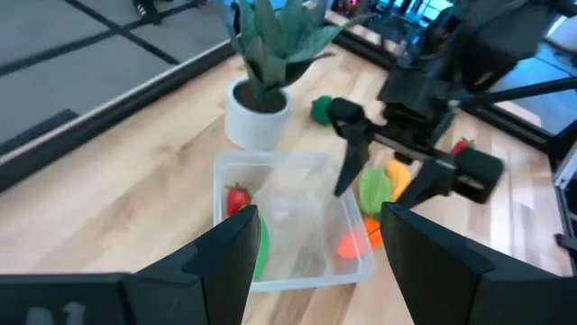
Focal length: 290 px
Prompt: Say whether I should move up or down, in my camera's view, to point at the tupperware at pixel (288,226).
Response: Down.

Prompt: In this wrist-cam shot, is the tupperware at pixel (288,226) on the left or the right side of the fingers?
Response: Left.

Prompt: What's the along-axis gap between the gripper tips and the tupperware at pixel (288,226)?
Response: Around 24.6 cm.

